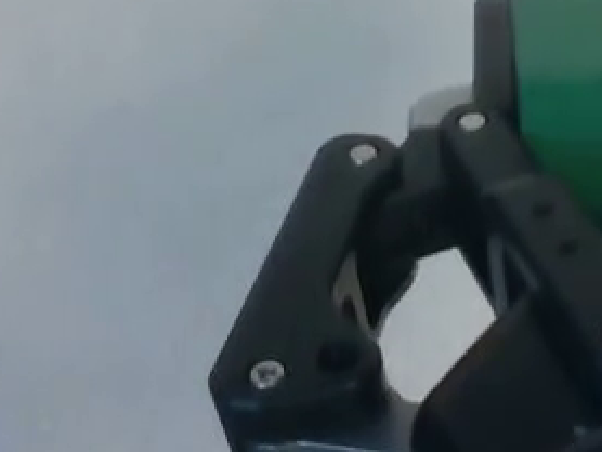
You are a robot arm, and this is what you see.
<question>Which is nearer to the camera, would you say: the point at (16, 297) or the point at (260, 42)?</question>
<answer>the point at (260, 42)</answer>
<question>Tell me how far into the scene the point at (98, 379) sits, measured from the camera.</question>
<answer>roughly 49 cm</answer>
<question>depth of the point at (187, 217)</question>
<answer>roughly 44 cm</answer>
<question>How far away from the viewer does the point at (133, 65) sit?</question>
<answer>roughly 41 cm</answer>
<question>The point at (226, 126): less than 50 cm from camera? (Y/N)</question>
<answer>Y</answer>
